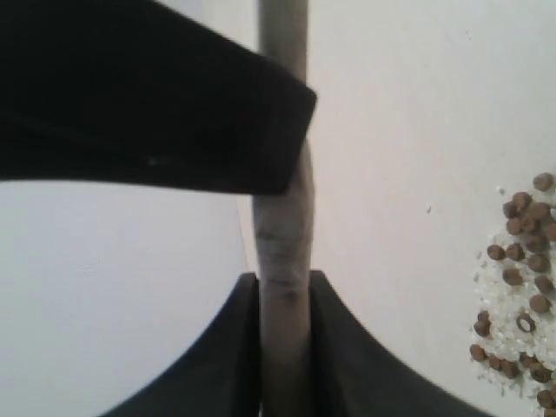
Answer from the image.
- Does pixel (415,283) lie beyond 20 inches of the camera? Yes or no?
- no
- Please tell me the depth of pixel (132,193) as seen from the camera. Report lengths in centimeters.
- 52.2 centimeters
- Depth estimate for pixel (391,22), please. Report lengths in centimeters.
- 27.4 centimeters
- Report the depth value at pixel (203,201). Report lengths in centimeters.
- 55.5 centimeters
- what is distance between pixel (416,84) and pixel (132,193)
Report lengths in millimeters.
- 379 millimeters
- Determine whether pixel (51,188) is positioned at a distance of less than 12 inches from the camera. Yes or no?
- no
